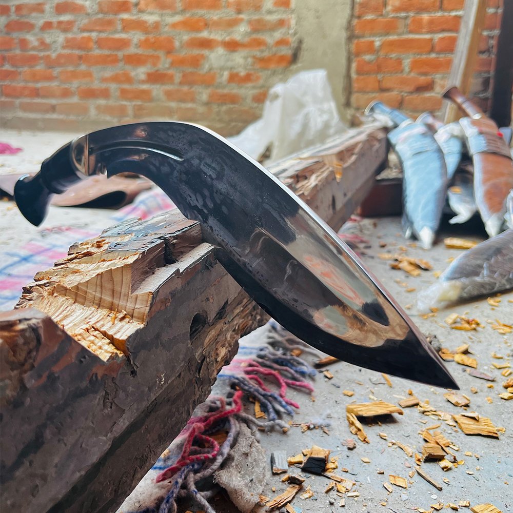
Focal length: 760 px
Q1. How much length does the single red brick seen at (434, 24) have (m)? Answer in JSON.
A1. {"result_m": 0.22}

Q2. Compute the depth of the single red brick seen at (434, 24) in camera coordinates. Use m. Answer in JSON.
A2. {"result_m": 3.34}

